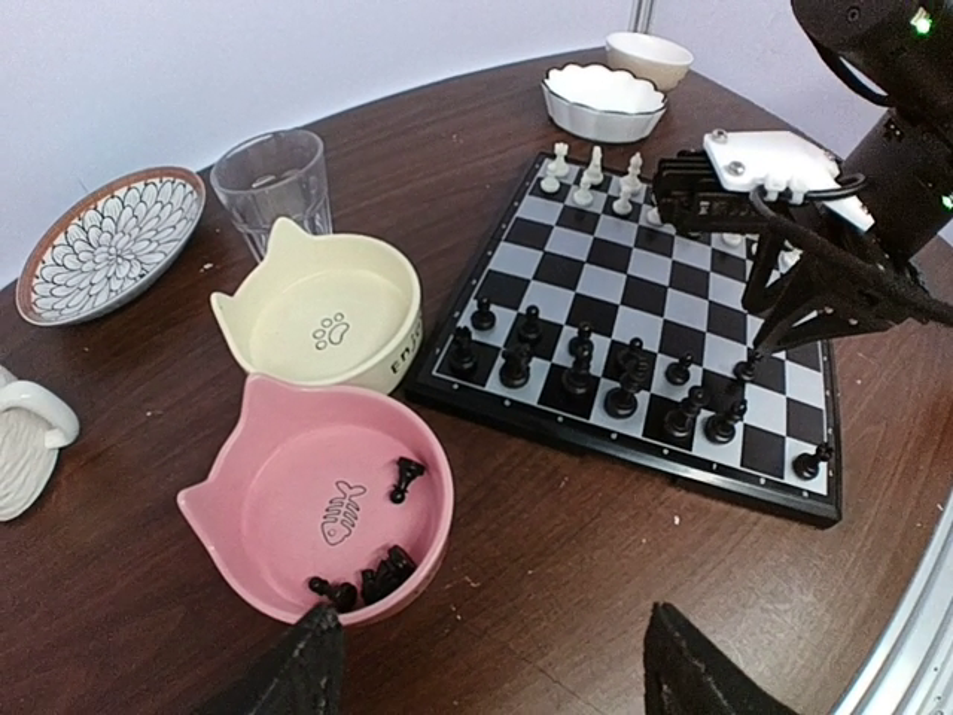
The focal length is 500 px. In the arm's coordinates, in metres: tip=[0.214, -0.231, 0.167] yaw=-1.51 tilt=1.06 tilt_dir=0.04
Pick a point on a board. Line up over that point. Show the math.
Board: at (620, 274)
Spot straight below the gripper: (486, 667)
Error right in the picture ~ 0.093 m
Error up in the picture ~ 0.252 m
Picture right, in the arm's axes = (cos(yaw), sin(yaw)) = (cos(-1.51), sin(-1.51)) = (0.061, -0.998)
Picture up, in the arm's axes = (-sin(yaw), cos(yaw)) = (0.998, 0.061)
Move = error right * picture right + error up * picture up = 0.093 * (0.061, -0.998) + 0.252 * (0.998, 0.061) = (0.257, -0.077) m
Target = tip + move = (0.214, -0.231) + (0.257, -0.077) = (0.471, -0.308) m
Distance to move = sqrt(0.257**2 + (-0.077)**2) = 0.268 m
Lined up before the move (within 0.02 m)? 0.268 >= 0.02, so no
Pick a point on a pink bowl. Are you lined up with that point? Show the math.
Pink bowl: at (306, 447)
Spot straight below the gripper: (486, 667)
Error right in the picture ~ -0.104 m
Error up in the picture ~ 0.115 m
Picture right, in the arm's axes = (cos(yaw), sin(yaw)) = (cos(-1.51), sin(-1.51)) = (0.061, -0.998)
Picture up, in the arm's axes = (-sin(yaw), cos(yaw)) = (0.998, 0.061)
Move = error right * picture right + error up * picture up = -0.104 * (0.061, -0.998) + 0.115 * (0.998, 0.061) = (0.108, 0.111) m
Target = tip + move = (0.214, -0.231) + (0.108, 0.111) = (0.322, -0.120) m
Distance to move = sqrt(0.108**2 + 0.111**2) = 0.155 m
Lined up (within 0.02 m)? 0.155 >= 0.02, so no
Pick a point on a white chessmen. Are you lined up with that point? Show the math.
White chessmen: at (584, 197)
Spot straight below the gripper: (486, 667)
Error right in the picture ~ 0.078 m
Error up in the picture ~ 0.338 m
Picture right, in the arm's axes = (cos(yaw), sin(yaw)) = (cos(-1.51), sin(-1.51)) = (0.061, -0.998)
Picture up, in the arm's axes = (-sin(yaw), cos(yaw)) = (0.998, 0.061)
Move = error right * picture right + error up * picture up = 0.078 * (0.061, -0.998) + 0.338 * (0.998, 0.061) = (0.342, -0.057) m
Target = tip + move = (0.214, -0.231) + (0.342, -0.057) = (0.556, -0.288) m
Distance to move = sqrt(0.342**2 + (-0.057)**2) = 0.347 m
Lined up (within 0.02 m)? 0.347 >= 0.02, so no
